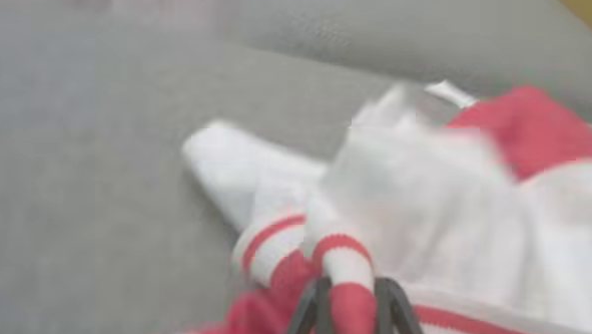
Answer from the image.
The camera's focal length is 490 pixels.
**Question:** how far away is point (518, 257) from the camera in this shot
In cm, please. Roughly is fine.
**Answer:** Close to 12 centimetres.

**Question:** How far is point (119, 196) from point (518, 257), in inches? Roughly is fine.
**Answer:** It's about 5 inches.

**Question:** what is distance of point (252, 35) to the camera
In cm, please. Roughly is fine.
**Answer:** About 54 centimetres.

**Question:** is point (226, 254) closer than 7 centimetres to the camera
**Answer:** Nope

